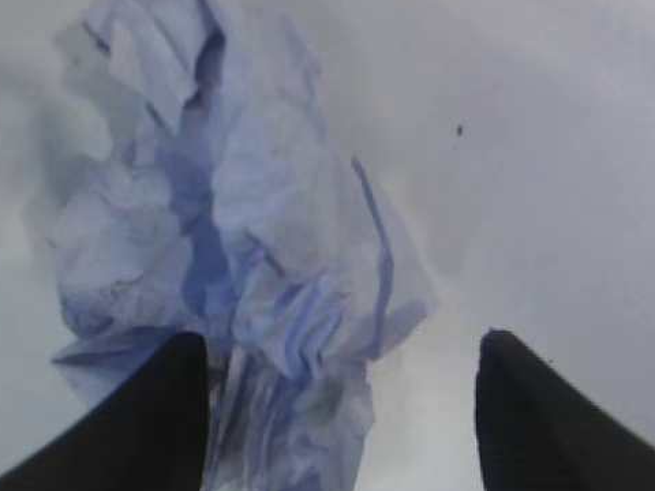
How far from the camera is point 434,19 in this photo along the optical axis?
0.447ft

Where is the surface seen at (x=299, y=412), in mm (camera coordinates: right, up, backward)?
(-5, -28, -116)

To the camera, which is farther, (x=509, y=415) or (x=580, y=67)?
(x=580, y=67)

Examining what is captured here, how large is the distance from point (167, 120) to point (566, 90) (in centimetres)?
8.3

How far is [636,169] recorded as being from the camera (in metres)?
0.144

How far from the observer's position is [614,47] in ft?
0.451

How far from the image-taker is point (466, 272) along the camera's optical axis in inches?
5.92

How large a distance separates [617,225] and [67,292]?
11.3cm

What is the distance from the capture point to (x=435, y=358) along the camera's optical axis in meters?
0.156

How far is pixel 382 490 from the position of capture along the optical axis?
0.164 meters

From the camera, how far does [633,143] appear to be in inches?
5.62

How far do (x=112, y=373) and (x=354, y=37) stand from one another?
81 mm

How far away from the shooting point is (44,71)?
0.139m

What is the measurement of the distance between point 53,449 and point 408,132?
9.1cm

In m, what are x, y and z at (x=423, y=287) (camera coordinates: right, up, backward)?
(0.022, -0.009, -0.151)

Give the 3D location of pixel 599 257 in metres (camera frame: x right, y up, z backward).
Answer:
(0.060, -0.002, -0.149)

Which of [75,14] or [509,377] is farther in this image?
[75,14]

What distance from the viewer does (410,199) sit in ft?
0.479

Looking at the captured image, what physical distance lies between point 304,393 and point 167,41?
6.3cm
